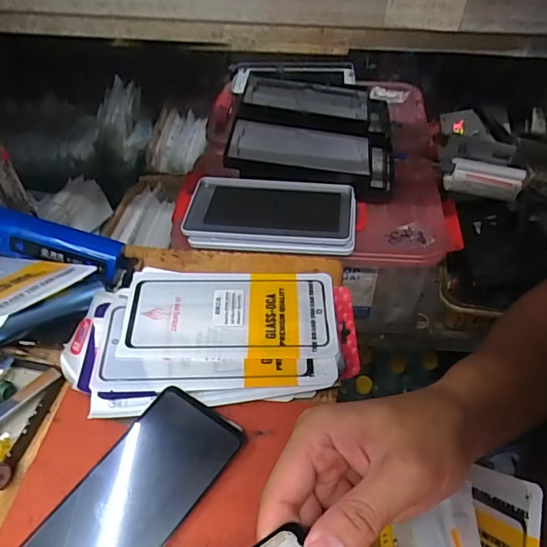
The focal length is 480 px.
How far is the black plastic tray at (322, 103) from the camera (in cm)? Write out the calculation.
Endpoints: (239, 96), (389, 117)
Real size ≈ 20.7 cm
Apparent size = √((389 - 239)² + (117 - 96)²) = 151 px
Distance = focal length × real size / apparent size = 480 × 20.7 / 151 = 65.8 cm
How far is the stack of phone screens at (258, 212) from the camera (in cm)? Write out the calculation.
Endpoints: (185, 212), (356, 220)
Real size ≈ 19.3 cm
Apparent size = √((356 - 185)² + (220 - 212)²) = 171 px
Distance = focal length × real size / apparent size = 480 × 19.3 / 171 = 54.2 cm
